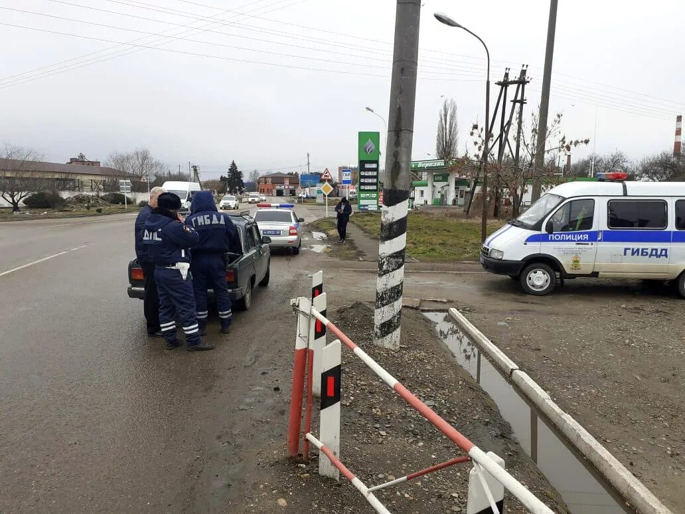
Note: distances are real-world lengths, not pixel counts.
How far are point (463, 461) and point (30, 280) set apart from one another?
34.4 feet

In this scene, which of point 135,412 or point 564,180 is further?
point 564,180

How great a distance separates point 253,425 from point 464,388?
2.23 meters

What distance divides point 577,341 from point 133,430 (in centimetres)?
571

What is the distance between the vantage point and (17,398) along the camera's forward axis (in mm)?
4387

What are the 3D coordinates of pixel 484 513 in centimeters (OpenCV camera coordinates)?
(51, 92, 169)

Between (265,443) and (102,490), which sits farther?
(265,443)

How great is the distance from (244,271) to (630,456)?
17.6ft

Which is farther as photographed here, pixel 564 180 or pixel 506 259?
pixel 564 180

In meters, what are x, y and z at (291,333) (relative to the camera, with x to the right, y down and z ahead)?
(-0.71, 1.05, 6.48)

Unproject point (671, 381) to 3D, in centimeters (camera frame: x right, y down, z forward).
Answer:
(369, 140, 525)

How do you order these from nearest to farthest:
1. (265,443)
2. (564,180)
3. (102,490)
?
(102,490)
(265,443)
(564,180)

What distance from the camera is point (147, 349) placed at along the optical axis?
5.80 metres

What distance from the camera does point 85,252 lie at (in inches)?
551

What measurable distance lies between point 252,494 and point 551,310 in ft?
22.4

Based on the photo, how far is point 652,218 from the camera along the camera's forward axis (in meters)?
9.00

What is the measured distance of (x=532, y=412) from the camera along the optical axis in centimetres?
470

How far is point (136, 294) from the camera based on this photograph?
6602 mm

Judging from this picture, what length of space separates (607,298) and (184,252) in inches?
317

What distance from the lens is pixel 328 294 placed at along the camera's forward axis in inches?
355

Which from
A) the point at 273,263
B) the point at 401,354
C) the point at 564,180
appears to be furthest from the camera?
the point at 564,180

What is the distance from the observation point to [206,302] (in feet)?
20.9

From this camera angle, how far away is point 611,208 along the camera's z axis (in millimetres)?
9023
